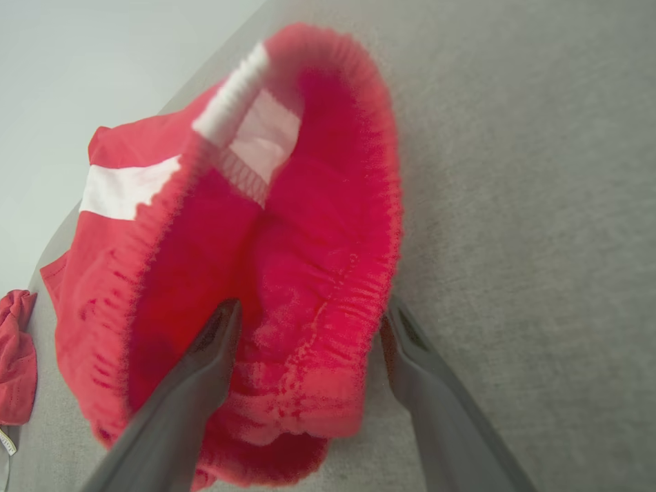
1. Say whether the spot at pixel [170, 468] sits closer to the lens than the spot at pixel [571, 19] does. (Y/N)
Y
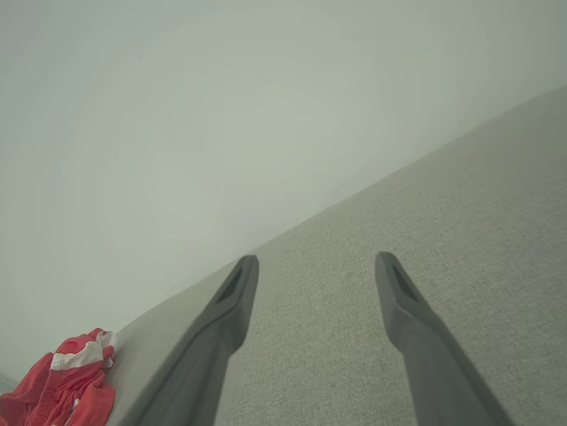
2. Say whether the spot at pixel [85, 31] sits closer to the lens than the spot at pixel [534, 115] does. (Y/N)
N
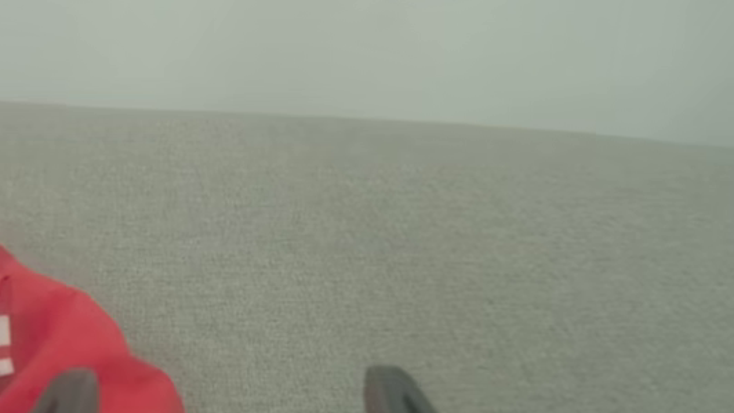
3. Say whether the spot at pixel [62, 410] sits closer to the lens than the spot at pixel [66, 264] does. (Y/N)
Y
